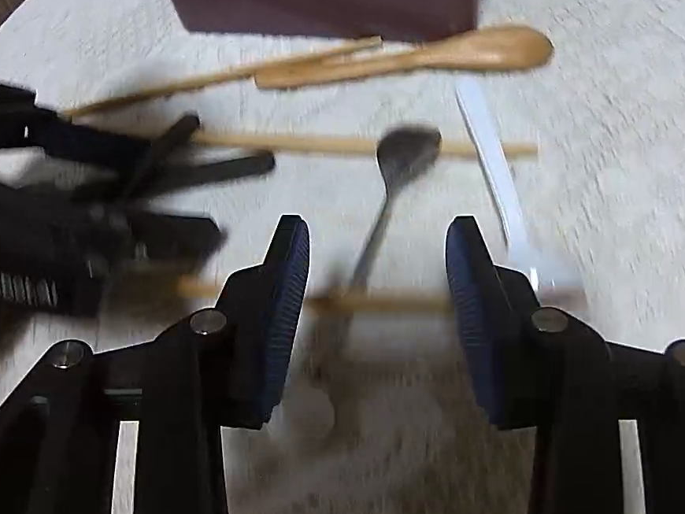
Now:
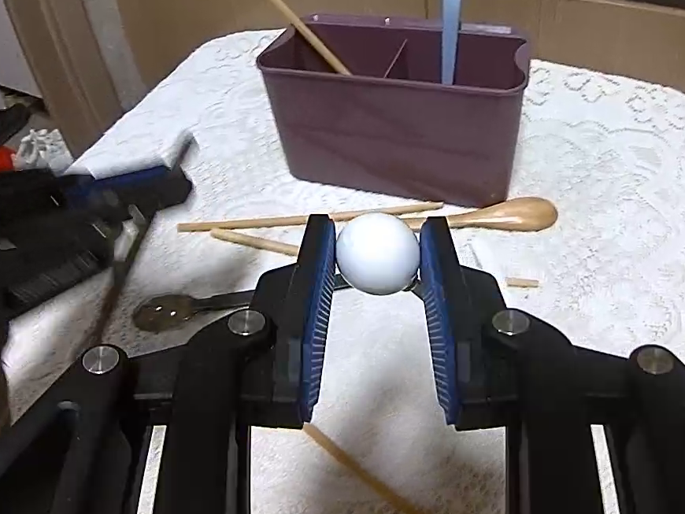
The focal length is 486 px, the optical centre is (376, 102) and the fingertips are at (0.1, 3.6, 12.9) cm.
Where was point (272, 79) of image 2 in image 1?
out of view
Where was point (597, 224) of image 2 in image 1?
[611, 61]
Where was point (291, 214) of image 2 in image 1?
[184, 75]
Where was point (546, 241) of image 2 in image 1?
[538, 85]
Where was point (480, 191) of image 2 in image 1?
[437, 23]
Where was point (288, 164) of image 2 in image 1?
[179, 14]
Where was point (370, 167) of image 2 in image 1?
[283, 3]
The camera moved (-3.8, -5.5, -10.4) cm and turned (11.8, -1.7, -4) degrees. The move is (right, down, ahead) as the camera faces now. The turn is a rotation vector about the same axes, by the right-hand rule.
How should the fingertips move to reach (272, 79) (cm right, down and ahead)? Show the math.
In image 1: out of view, so can't triangulate
Depth ≈ 33.6 cm
Right of the camera ≈ -7.3 cm
Down from the camera ≈ -1.7 cm
Offset = (right, down, depth) − fingertips = (-7.3, -1.7, 33.6) − (0.1, 3.6, 12.9) = (-7.4, -5.3, 20.7) cm
Between the fingers? no
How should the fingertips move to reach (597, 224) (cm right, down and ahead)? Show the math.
In image 1: (611, 61)
Lens distortion: too large to triangulate
Depth ≈ 31.7 cm
Right of the camera ≈ 15.9 cm
Down from the camera ≈ 8.8 cm
Offset = (right, down, depth) − fingertips = (15.9, 8.8, 31.7) − (0.1, 3.6, 12.9) = (15.8, 5.2, 18.8) cm
Between the fingers? no
